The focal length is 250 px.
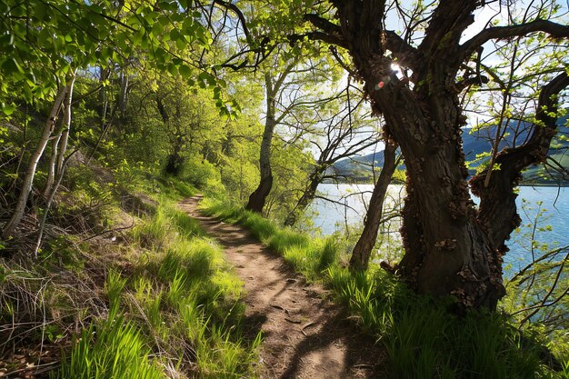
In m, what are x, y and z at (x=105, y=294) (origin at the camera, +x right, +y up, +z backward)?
(-1.59, -0.94, -2.25)

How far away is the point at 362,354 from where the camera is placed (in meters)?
2.46

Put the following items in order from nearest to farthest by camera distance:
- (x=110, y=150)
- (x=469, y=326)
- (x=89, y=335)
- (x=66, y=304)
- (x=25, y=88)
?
1. (x=25, y=88)
2. (x=89, y=335)
3. (x=66, y=304)
4. (x=469, y=326)
5. (x=110, y=150)

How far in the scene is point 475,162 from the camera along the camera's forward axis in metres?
3.66

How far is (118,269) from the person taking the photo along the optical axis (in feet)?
8.89

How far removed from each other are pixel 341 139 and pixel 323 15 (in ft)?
12.9

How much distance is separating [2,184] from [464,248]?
493 cm

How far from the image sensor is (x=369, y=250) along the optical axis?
14.2 feet

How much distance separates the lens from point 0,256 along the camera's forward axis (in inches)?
84.4

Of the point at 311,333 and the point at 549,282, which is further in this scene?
the point at 549,282

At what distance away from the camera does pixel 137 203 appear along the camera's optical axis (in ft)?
16.9

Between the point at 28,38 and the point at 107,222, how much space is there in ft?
9.14

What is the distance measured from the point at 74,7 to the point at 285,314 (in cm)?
325

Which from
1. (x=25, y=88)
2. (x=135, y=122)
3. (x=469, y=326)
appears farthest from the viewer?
(x=135, y=122)

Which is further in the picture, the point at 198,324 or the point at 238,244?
the point at 238,244

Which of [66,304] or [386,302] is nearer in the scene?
[66,304]

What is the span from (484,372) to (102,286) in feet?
11.1

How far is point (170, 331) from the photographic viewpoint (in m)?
2.10

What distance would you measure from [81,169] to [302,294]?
3.65 metres

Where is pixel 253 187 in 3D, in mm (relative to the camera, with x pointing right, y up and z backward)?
(-2612, 151, -21000)

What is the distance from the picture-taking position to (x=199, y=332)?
217cm

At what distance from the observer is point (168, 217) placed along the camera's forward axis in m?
5.17

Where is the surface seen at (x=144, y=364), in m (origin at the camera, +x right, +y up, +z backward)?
(-0.86, -1.08, -1.55)
